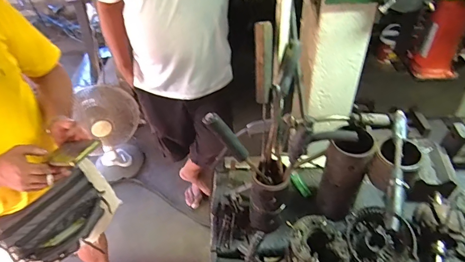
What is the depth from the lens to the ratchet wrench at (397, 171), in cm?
64.0
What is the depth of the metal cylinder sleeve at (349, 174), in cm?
75.8
